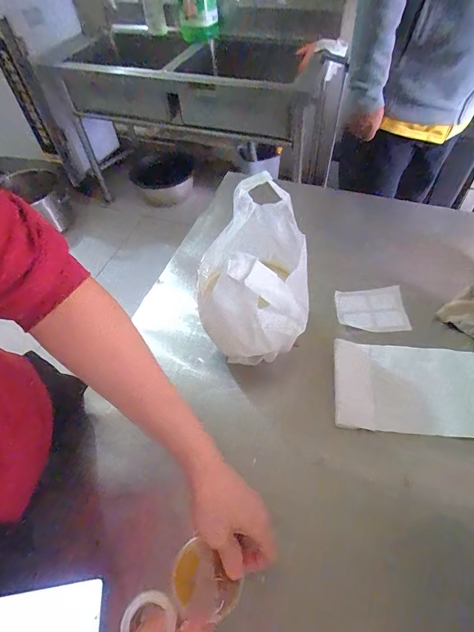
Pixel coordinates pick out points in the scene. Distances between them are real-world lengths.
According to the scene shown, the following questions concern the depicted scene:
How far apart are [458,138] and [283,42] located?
0.802 metres

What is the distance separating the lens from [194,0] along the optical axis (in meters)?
1.321

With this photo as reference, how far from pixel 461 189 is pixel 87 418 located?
179.9 centimetres

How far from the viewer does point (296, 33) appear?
1.409 metres

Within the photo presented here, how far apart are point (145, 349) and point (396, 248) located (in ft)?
2.252

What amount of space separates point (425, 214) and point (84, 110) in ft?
4.787

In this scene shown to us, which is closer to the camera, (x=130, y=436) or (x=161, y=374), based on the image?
(x=161, y=374)

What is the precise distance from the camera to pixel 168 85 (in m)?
1.366

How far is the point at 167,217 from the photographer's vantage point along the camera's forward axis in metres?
2.011

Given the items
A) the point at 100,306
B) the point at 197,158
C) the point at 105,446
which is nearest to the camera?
the point at 100,306

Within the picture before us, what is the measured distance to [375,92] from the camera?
87.7 cm

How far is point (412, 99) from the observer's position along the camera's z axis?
913 millimetres

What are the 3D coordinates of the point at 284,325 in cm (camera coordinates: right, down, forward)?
(6.5, 1.2, 50.1)

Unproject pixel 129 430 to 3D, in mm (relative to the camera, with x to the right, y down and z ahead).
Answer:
(-161, 171, 549)

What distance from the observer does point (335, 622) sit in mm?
454

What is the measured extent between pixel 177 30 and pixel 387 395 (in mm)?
1633

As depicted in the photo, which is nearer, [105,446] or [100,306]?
[100,306]

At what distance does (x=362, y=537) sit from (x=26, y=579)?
41.9 centimetres

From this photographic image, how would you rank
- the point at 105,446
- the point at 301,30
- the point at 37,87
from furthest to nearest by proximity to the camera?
the point at 37,87, the point at 301,30, the point at 105,446

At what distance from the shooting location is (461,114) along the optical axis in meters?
0.951

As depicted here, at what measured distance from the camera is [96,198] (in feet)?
6.608

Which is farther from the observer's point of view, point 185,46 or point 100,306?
point 185,46

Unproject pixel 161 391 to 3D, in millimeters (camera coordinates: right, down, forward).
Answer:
(-75, 75, 364)
